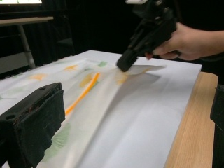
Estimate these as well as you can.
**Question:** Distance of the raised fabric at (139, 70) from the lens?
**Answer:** ~486 mm.

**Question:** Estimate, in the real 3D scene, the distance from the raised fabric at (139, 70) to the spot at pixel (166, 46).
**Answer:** ~205 mm.

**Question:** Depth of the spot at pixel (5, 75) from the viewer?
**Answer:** ~1808 mm.

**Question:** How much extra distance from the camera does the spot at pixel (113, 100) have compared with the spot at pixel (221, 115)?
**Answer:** ~268 mm.

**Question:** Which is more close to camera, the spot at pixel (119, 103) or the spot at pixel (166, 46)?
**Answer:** The spot at pixel (166, 46).

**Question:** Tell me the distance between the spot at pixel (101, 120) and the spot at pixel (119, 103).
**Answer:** ~64 mm.

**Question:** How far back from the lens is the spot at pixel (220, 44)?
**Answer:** ~291 mm.

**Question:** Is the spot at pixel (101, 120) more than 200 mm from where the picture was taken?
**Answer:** Yes.

